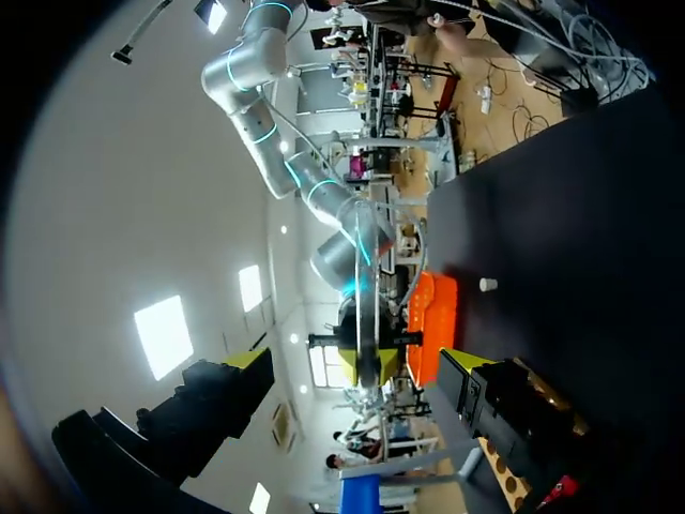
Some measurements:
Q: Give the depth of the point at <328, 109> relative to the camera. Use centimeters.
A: about 480.7 cm
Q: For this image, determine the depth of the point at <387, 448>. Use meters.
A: about 2.320 m
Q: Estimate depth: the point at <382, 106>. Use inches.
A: about 72.3 in
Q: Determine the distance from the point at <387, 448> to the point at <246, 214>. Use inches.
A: about 154.5 in
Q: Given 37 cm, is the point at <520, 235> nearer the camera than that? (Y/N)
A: Y
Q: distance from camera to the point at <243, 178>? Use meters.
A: about 2.945 m
